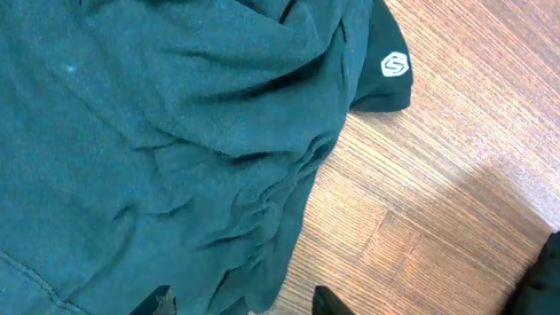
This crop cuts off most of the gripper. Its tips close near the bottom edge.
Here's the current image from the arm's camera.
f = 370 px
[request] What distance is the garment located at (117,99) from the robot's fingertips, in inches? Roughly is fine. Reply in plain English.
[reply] The gap from the gripper tips to the garment located at (117,99) is around 4in.
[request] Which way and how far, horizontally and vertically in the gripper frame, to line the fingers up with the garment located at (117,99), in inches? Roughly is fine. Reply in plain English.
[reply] The sideways and vertical offset from the gripper's axis to the garment located at (117,99) is 2in to the left and 1in up.
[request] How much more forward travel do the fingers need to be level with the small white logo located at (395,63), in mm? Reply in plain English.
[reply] The gripper's remaining advance to be level with the small white logo located at (395,63) is 192mm.
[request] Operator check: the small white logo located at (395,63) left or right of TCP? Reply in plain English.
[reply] In the photo, the small white logo located at (395,63) is found to the right of the gripper.
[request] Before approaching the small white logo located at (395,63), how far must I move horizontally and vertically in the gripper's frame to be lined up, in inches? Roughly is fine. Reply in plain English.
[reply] The alignment correction needed for the small white logo located at (395,63) in the end effector's frame is 4in to the right and 1in up.
